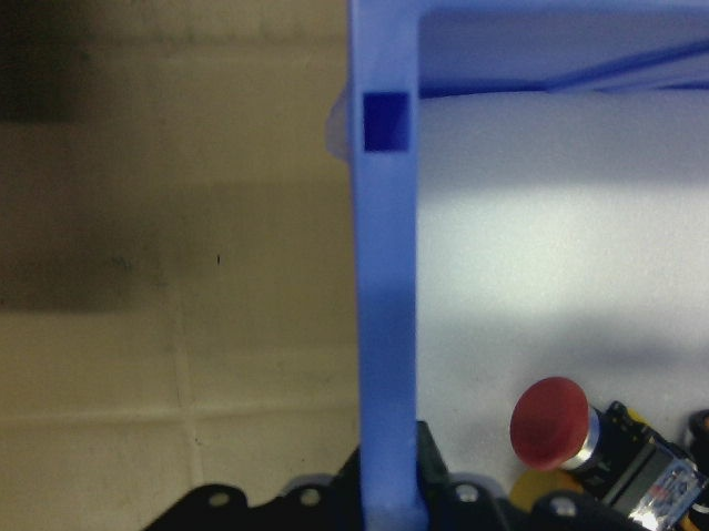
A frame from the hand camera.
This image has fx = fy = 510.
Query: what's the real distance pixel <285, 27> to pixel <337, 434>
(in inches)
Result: ~11 in
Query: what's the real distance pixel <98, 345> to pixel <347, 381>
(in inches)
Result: ~7 in
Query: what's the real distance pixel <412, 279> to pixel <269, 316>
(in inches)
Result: ~10 in
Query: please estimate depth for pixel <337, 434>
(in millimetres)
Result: ~384 mm
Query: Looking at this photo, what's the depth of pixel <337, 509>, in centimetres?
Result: ~11 cm
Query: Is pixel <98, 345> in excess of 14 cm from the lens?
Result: yes
